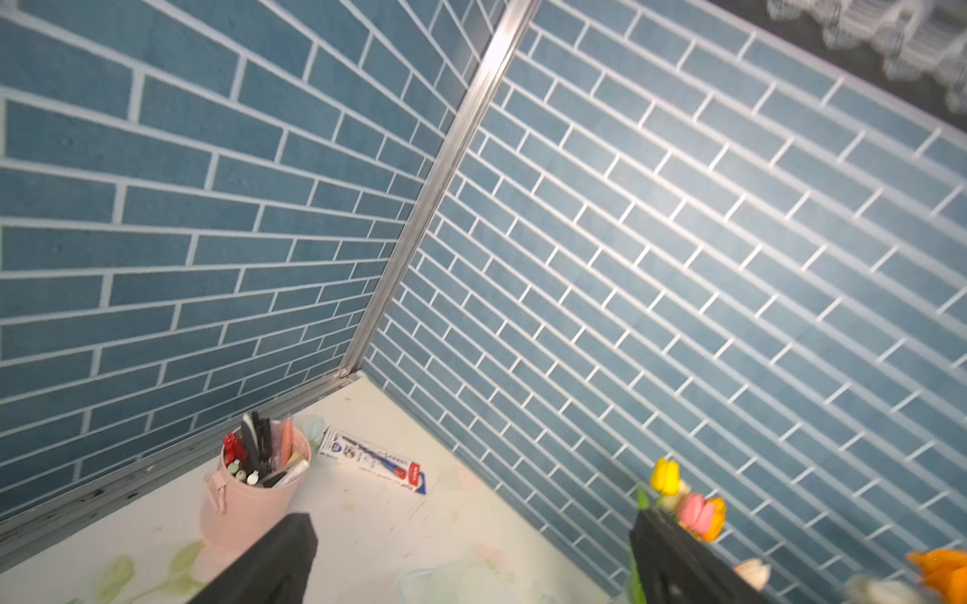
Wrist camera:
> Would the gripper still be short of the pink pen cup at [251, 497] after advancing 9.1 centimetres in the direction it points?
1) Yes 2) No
1
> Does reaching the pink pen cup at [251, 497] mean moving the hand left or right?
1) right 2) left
2
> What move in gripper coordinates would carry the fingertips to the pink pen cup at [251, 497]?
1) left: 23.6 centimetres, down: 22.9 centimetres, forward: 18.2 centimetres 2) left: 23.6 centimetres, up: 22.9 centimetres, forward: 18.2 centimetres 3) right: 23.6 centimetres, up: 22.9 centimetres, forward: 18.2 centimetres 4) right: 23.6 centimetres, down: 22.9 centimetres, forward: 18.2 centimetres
1
